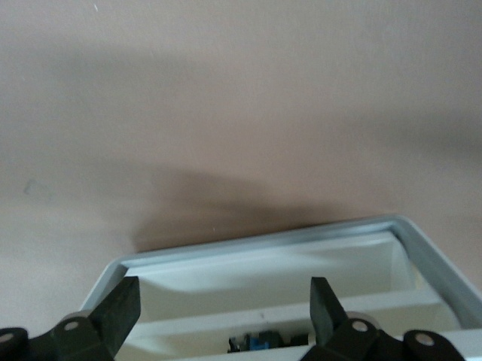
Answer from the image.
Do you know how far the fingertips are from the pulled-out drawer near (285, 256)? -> 0.113m.
